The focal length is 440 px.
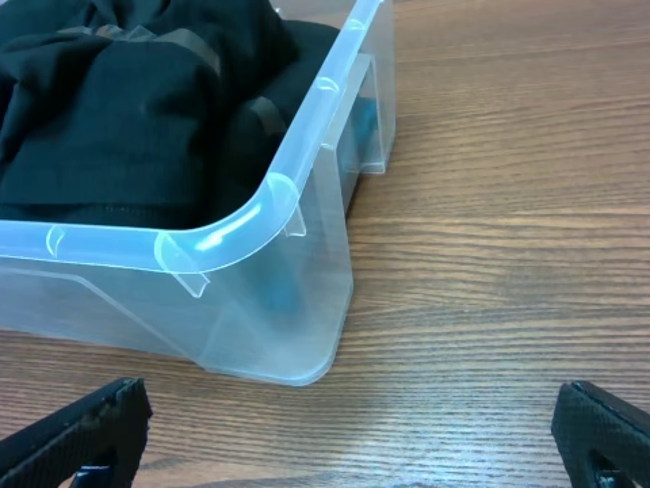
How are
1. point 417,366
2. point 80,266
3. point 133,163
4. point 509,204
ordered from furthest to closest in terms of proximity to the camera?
point 509,204
point 417,366
point 133,163
point 80,266

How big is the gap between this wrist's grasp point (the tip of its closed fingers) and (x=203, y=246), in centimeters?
6.3

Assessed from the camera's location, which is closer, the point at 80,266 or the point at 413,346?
the point at 80,266

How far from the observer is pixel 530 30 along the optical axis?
16.62 inches

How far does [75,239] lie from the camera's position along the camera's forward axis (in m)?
0.147

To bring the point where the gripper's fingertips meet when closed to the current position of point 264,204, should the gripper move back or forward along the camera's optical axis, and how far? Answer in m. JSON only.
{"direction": "forward", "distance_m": 0.039}

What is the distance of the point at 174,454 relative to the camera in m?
0.225

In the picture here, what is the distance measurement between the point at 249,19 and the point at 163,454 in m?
0.223

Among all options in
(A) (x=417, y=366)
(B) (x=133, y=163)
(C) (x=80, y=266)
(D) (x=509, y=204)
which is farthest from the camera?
(D) (x=509, y=204)

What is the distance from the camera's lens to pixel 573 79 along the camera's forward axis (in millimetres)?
355

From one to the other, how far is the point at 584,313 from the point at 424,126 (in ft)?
0.642

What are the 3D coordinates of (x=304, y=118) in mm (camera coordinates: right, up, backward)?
(-7, 46, -161)

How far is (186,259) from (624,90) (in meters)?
0.366

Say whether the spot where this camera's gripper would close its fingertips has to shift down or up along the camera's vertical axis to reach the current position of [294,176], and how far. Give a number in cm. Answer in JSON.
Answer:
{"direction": "up", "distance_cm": 5.6}

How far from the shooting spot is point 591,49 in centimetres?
37.7

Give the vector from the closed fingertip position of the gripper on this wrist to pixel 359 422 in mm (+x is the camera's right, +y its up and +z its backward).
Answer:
(12, -53, -120)

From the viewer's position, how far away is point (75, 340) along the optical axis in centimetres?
28.8

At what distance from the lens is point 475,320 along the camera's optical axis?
23.5 cm

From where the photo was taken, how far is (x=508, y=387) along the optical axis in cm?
20.8

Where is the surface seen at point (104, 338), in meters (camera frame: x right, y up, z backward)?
(-0.127, -0.055, -0.262)

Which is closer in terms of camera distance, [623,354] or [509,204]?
[623,354]

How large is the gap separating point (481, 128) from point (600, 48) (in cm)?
15.4

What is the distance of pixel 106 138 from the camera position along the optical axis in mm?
184

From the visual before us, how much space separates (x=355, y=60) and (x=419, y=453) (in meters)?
0.184

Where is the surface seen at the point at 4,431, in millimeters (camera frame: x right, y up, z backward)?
(-180, -106, -257)

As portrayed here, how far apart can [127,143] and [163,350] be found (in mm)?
127
